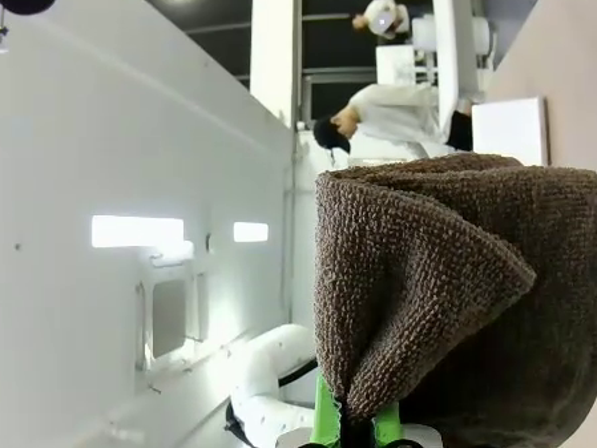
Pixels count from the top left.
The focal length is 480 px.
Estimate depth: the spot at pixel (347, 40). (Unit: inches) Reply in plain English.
In camera coordinates, the spot at pixel (347, 40) has a depth of 240.4 inches.
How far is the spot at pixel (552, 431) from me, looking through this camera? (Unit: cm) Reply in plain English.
The distance from the camera to the spot at pixel (552, 431) is 12.9 centimeters.
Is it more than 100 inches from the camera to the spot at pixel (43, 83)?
Nope
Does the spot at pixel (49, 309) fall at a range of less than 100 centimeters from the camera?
Nope
